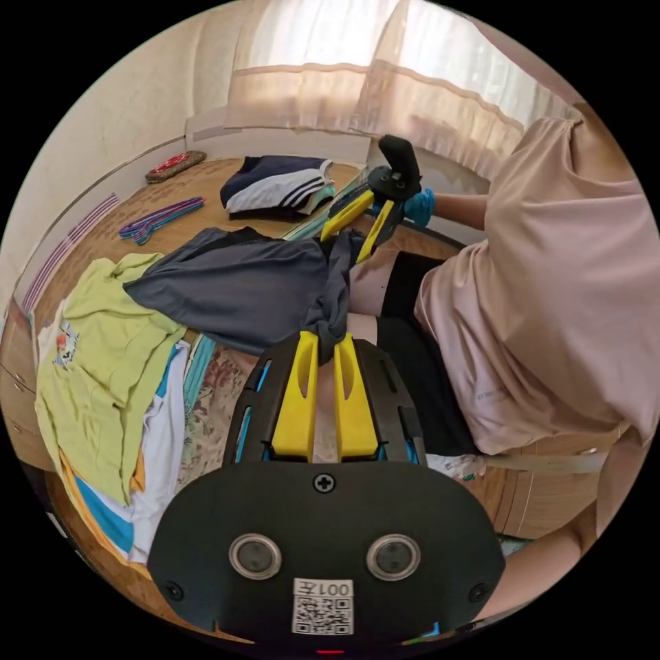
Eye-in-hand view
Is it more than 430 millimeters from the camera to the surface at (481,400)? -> no
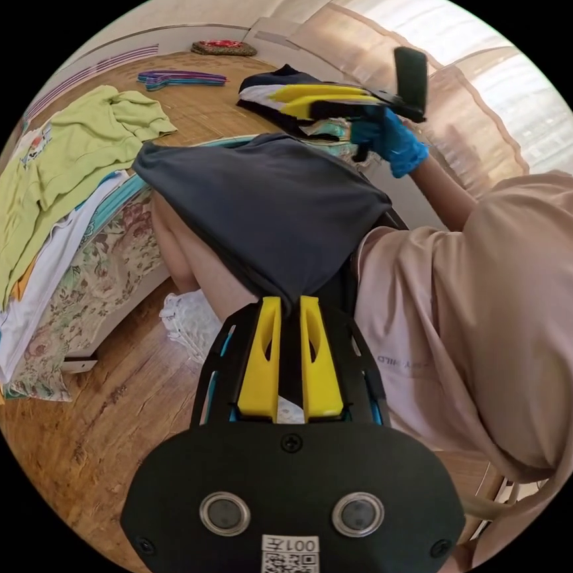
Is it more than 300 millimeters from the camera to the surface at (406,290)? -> no
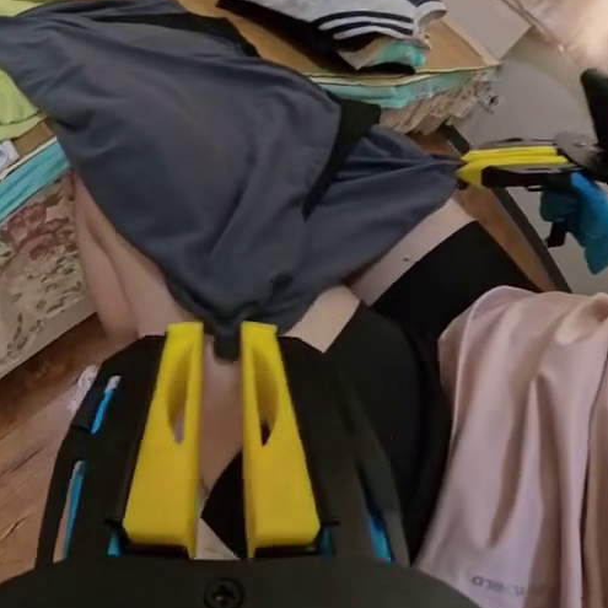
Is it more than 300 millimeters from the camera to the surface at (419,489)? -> no
